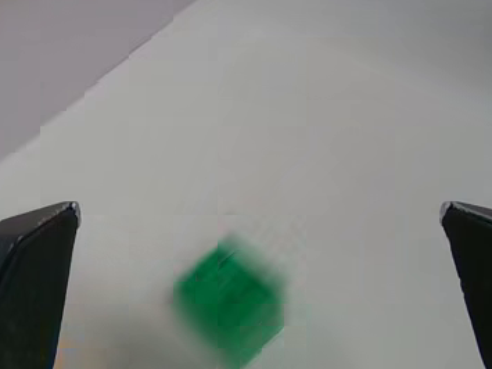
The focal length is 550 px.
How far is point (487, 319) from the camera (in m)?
0.09
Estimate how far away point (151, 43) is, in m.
0.36
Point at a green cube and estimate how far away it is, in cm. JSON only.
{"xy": [229, 303], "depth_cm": 20.2}
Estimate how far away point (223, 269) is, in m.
0.21
